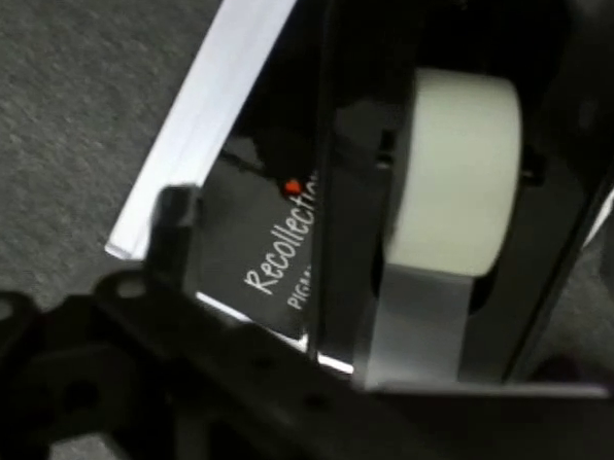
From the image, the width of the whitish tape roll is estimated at 2.2 cm.
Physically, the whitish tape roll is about 3.9 cm in length.
